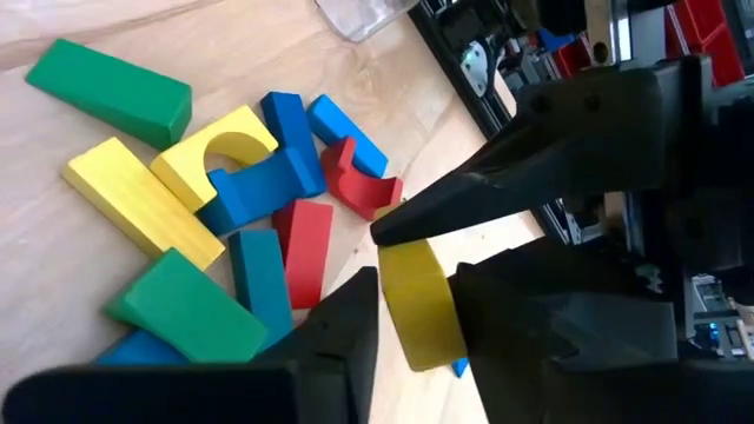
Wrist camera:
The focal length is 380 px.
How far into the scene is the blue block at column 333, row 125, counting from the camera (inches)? 11.0 in.
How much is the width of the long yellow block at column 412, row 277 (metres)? 0.015 m.
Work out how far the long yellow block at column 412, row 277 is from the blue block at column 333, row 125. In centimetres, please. 20.9 cm.
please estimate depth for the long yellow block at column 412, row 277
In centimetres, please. 9.1 cm.
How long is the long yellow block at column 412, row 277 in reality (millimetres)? 33 mm.
